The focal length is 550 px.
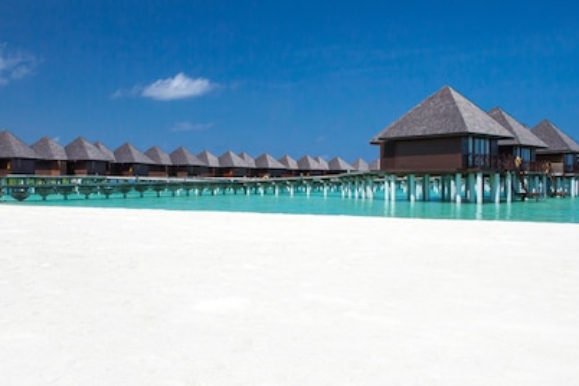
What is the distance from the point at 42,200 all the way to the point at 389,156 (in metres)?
23.9

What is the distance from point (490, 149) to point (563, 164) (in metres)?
16.6

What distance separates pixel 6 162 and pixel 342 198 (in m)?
29.0

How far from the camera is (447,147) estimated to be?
30071 millimetres

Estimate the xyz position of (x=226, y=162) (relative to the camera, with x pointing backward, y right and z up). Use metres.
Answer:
(-67.24, -7.66, 3.78)

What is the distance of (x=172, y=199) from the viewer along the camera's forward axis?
143 ft

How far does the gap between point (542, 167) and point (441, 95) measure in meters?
13.0

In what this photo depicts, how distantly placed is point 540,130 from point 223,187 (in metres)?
27.9

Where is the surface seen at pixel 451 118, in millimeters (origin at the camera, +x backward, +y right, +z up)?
(-29375, 8259, 3787)

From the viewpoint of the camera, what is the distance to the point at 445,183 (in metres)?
39.5

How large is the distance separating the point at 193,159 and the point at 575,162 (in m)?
38.0

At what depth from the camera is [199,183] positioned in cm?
4817

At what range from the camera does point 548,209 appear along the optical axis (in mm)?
29537

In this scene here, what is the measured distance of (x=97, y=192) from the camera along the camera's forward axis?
4310cm

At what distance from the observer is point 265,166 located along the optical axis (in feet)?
228

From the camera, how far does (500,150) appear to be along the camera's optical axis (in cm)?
3634

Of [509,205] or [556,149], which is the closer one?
[509,205]

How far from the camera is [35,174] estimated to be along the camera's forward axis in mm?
48935

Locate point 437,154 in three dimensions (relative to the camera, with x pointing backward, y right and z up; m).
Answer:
(-30.40, 7.82, 2.02)
